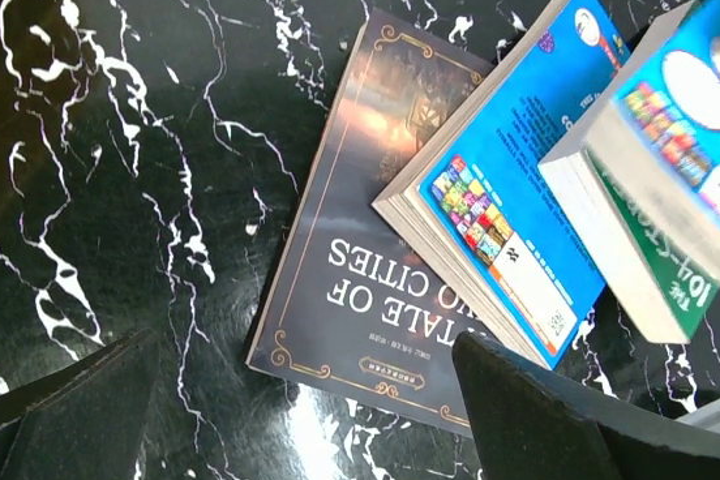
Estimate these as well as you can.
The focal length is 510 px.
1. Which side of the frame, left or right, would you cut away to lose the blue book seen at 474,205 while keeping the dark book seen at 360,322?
Right.
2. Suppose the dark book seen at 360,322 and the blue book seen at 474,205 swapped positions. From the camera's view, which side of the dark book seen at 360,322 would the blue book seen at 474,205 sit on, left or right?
Left.
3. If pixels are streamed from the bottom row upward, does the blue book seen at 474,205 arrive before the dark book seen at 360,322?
No.
